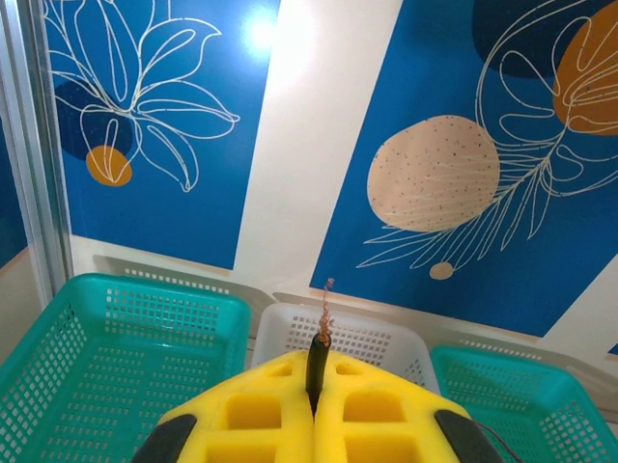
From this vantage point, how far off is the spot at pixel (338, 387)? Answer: About 7.3 centimetres from the camera.
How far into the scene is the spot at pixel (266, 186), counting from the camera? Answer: About 51.7 centimetres.
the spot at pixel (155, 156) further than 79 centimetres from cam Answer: No
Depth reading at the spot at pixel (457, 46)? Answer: I'd say 41.2 centimetres.
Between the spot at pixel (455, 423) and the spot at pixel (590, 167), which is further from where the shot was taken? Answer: The spot at pixel (590, 167), by depth.
